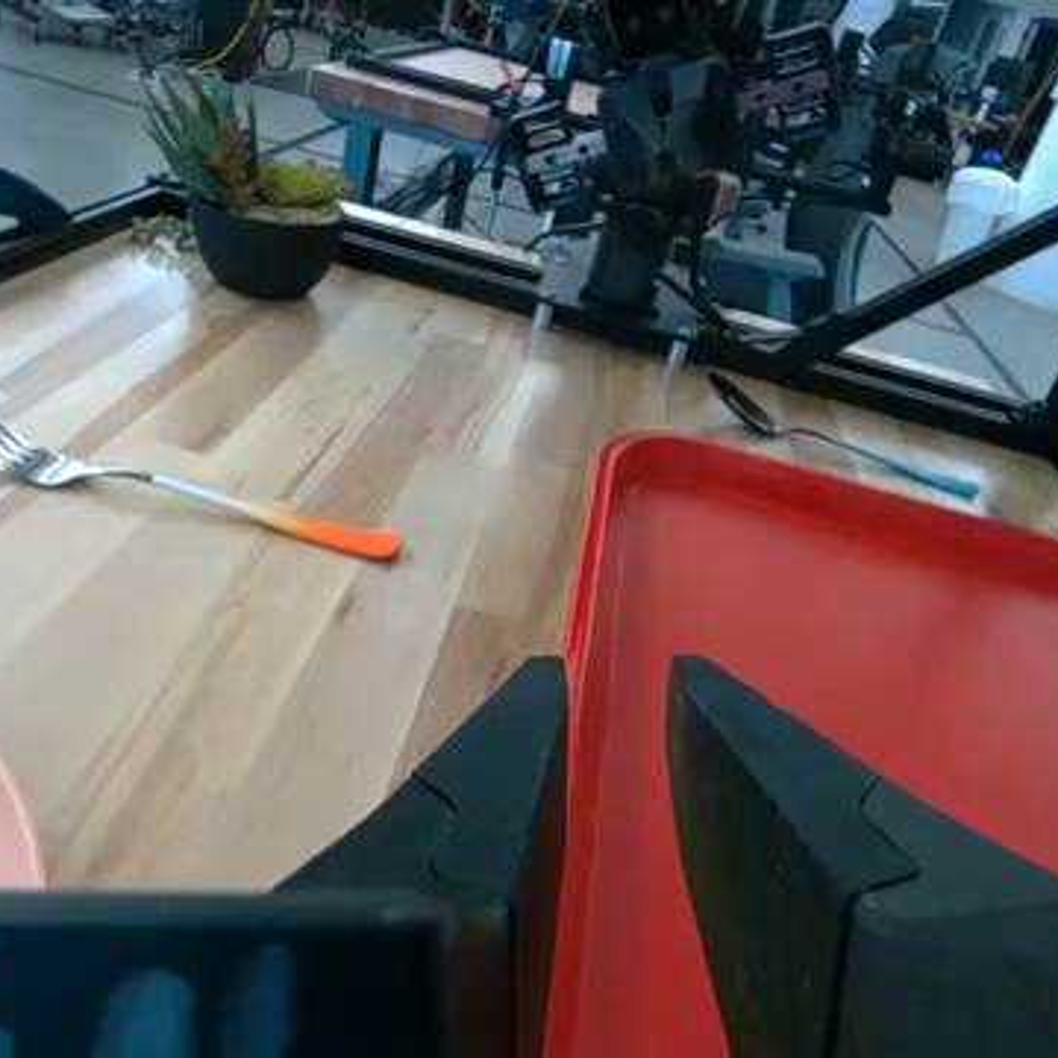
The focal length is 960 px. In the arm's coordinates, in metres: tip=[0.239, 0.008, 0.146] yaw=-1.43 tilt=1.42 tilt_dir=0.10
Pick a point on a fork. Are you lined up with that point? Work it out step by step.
Fork: at (45, 468)
Going straight down, the gripper lands: below the picture
Gap right in the picture ~ -0.196 m
Gap up in the picture ~ 0.286 m
Picture right, in the arm's axes = (cos(yaw), sin(yaw)) = (cos(-1.43), sin(-1.43)) = (0.140, -0.990)
Picture up, in the arm's axes = (-sin(yaw), cos(yaw)) = (0.990, 0.140)
Move = gap right * picture right + gap up * picture up = -0.196 * (0.140, -0.990) + 0.286 * (0.990, 0.140) = (0.256, 0.234) m
Goal = tip + move = (0.239, 0.008) + (0.256, 0.234) = (0.495, 0.242) m
Length of the move = sqrt(0.256**2 + 0.234**2) = 0.347 m
Lined up (within 0.02 m)? 0.347 >= 0.02, so no
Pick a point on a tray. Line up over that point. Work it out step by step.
Tray: at (1012, 671)
Going straight down, the gripper lands: below the picture
Gap right in the picture ~ 0.254 m
Gap up in the picture ~ 0.276 m
Picture right, in the arm's axes = (cos(yaw), sin(yaw)) = (cos(-1.43), sin(-1.43)) = (0.140, -0.990)
Picture up, in the arm's axes = (-sin(yaw), cos(yaw)) = (0.990, 0.140)
Move = gap right * picture right + gap up * picture up = 0.254 * (0.140, -0.990) + 0.276 * (0.990, 0.140) = (0.309, -0.213) m
Goal = tip + move = (0.239, 0.008) + (0.309, -0.213) = (0.548, -0.205) m
Length of the move = sqrt(0.309**2 + (-0.213)**2) = 0.375 m
Lined up before the move (within 0.02 m)? 0.375 >= 0.02, so no
